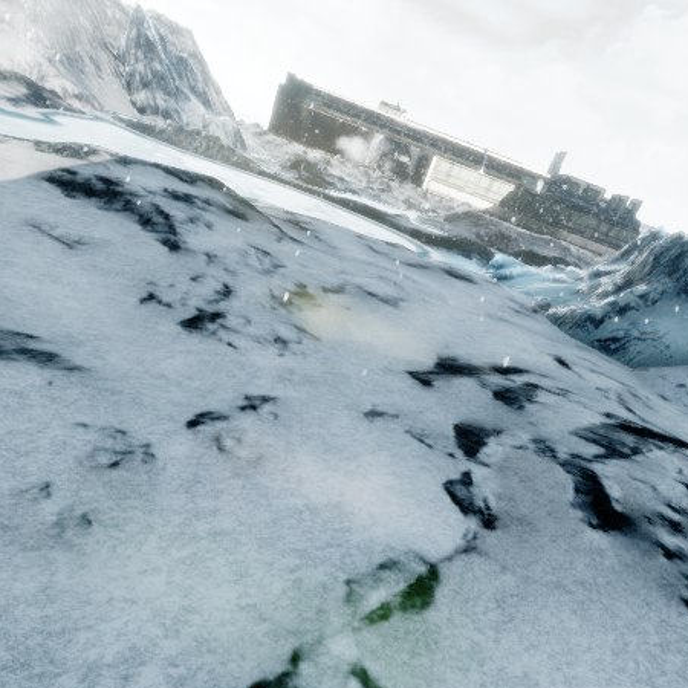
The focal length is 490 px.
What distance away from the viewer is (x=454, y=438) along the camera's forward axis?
4606 mm

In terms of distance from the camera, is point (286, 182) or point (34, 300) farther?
point (286, 182)

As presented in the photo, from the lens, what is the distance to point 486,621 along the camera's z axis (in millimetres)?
2718

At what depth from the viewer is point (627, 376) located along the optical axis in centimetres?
1011

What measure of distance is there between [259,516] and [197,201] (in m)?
8.05

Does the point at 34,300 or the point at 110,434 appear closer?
the point at 110,434

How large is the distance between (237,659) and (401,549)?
1.29 meters

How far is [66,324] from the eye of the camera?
457 cm

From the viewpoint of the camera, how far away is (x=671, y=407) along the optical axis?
8759mm

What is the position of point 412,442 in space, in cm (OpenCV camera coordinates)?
(61, 90, 431)

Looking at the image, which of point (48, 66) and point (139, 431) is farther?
point (48, 66)

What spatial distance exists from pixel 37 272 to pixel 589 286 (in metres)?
14.0

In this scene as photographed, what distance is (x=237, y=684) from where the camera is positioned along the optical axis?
191 centimetres

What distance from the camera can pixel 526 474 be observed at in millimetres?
4249

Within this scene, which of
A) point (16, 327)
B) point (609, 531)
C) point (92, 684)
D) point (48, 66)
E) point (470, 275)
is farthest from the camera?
point (48, 66)

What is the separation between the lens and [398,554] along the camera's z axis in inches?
116

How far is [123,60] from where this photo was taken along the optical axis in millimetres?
30324

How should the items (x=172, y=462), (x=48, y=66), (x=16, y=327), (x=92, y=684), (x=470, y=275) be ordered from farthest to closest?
(x=48, y=66), (x=470, y=275), (x=16, y=327), (x=172, y=462), (x=92, y=684)

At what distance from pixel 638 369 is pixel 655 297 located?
2.50 metres

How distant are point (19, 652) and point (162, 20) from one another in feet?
138

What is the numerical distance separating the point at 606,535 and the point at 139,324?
184 inches

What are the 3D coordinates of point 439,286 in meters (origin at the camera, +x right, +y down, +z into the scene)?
(2.39, -1.37, 12.45)

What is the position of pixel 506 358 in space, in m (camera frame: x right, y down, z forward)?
(2.70, 0.28, 8.16)
